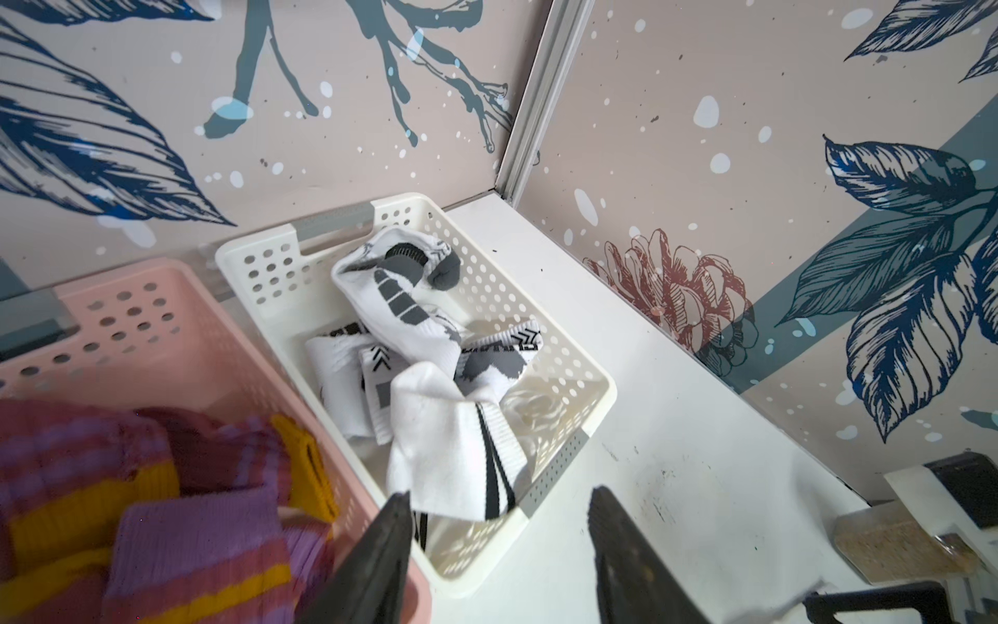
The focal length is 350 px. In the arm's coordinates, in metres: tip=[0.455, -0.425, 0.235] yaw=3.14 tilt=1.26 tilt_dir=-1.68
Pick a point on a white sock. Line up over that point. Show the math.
White sock: pixel (455, 458)
Spot straight below the gripper: (422, 584)
Offset right in the image ≈ 0.010 m
Offset up in the image ≈ 0.060 m
Image right, in the arm's axes = (cos(yaw), sin(yaw)) = (cos(3.14), sin(3.14)) = (-1.000, 0.002)
Image up, in the arm's axes = (-sin(yaw), cos(yaw)) = (-0.002, -1.000)
Move = offset right × image right + offset up × image up = 0.010 × (-1.000, 0.002) + 0.060 × (-0.002, -1.000) = (-0.010, -0.060) m
Target = tip + move = (0.455, -0.425) + (-0.010, -0.060) = (0.445, -0.485) m
Length of the move = √((-0.010)² + (-0.060)²) = 0.061 m
Lined up already (within 0.02 m)? 0.061 ≥ 0.02, so no
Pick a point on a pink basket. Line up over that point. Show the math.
Pink basket: pixel (157, 347)
Spot straight below the gripper: (422, 584)
Offset right in the image ≈ -0.225 m
Offset up in the image ≈ 0.146 m
Image right, in the arm's axes = (cos(yaw), sin(yaw)) = (cos(3.14), sin(3.14)) = (-1.000, 0.002)
Image up, in the arm's axes = (-sin(yaw), cos(yaw)) = (-0.002, -1.000)
Move = offset right × image right + offset up × image up = -0.225 × (-1.000, 0.002) + 0.146 × (-0.002, -1.000) = (0.225, -0.146) m
Target = tip + move = (0.455, -0.425) + (0.225, -0.146) = (0.680, -0.571) m
Length of the move = √(0.225² + (-0.146)²) = 0.268 m
Lined up already (within 0.02 m)? 0.268 ≥ 0.02, so no
